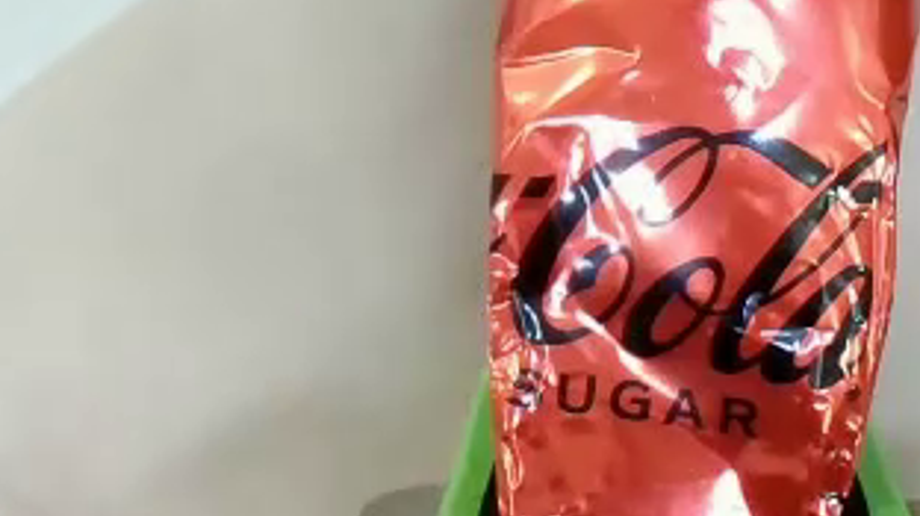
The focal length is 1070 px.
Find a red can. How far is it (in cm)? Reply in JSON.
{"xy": [703, 42], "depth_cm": 10.9}
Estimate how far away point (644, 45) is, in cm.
11.0
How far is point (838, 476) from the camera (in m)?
0.11
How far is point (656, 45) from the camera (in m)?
0.11
